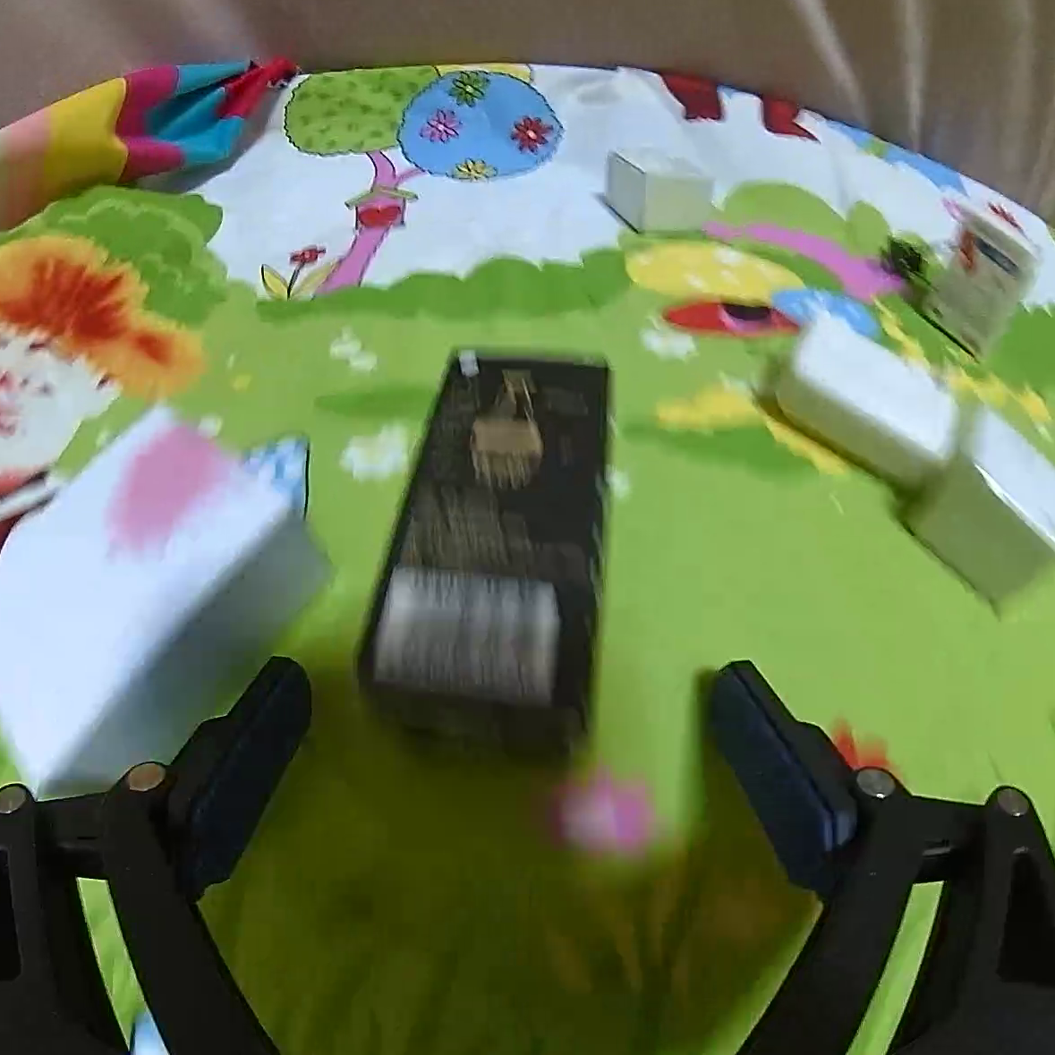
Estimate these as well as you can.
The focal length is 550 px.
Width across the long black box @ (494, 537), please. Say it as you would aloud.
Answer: Four centimetres
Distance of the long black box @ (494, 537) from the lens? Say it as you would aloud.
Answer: Nine centimetres
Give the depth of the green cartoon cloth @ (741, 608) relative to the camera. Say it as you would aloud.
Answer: Thirteen centimetres
